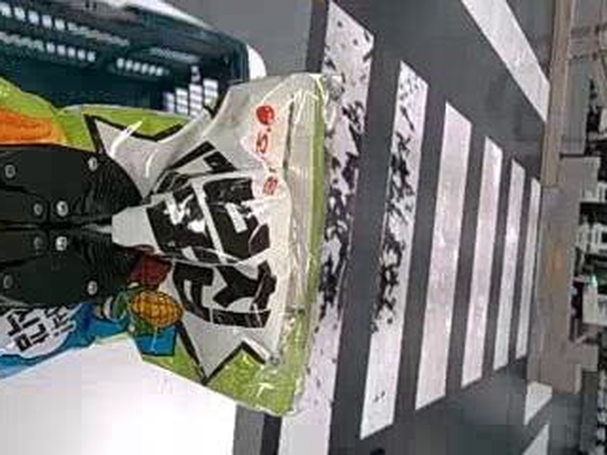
[request] Which is nearer to the camera, would you say: point 480,294 or point 167,25?
[reply] point 167,25
[request] Depth estimate for point 137,48, please. [m] A rough figure will do. Number only.
[reply] 0.4
[request] Checking: how far is point 331,319 from my camera right now? [m] A rough figure will do. Number only.
[reply] 2.1
[request] Can you tell me which is farther away, point 547,63 or point 399,393?
[reply] point 547,63
[request] If I'm looking through this camera, how far away is point 376,364? [m] A rough figure will do. Number only.
[reply] 2.5
